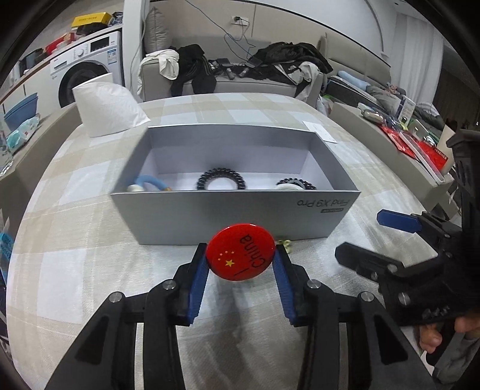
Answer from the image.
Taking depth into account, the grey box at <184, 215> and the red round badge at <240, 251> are 4.5 cm apart.
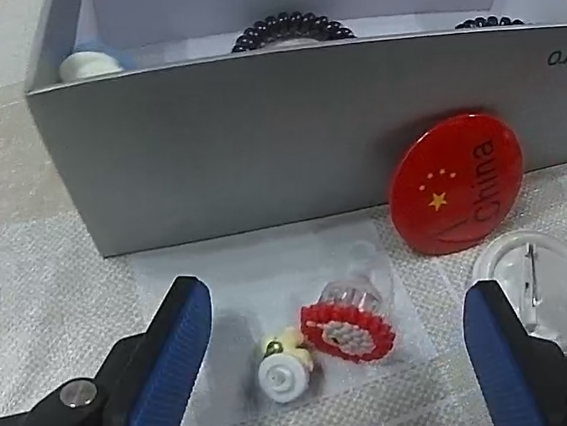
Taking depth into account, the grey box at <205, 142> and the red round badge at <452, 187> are 6.6 cm apart.
